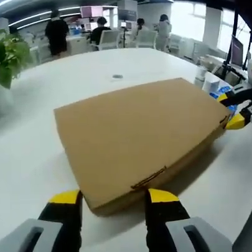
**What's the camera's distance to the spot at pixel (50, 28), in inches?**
That's 62.9 in.

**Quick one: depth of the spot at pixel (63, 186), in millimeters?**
Its depth is about 179 mm.

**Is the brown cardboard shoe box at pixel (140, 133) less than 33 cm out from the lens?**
Yes

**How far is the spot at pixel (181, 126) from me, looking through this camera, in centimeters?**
About 15.8 cm from the camera.

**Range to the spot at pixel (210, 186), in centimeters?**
About 18.8 cm from the camera.

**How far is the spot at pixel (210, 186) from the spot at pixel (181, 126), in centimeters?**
Around 14.2 cm.

